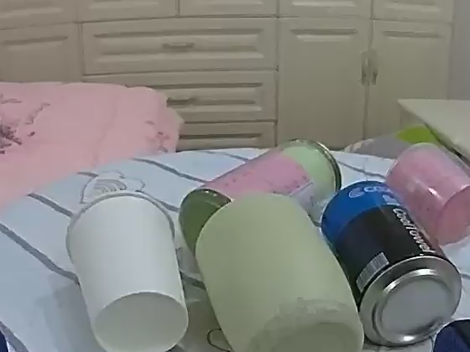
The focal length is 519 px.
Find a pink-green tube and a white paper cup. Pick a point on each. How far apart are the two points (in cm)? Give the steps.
Pink-green tube: pixel (275, 173), depth ≈ 37.9 cm
White paper cup: pixel (129, 278), depth ≈ 26.8 cm
Difference across the image ≈ 10.6 cm
Depth difference = 37.9 − 26.8 = 11.1 cm
Total distance = √(difference across the image² + depth difference²) = √(10.6² + 11.1²) = 15.3 cm
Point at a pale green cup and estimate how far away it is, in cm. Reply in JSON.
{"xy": [278, 296], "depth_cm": 24.2}
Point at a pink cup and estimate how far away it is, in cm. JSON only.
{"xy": [432, 191], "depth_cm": 38.4}
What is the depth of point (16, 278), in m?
0.352
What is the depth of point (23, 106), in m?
1.328
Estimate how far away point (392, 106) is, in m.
2.161
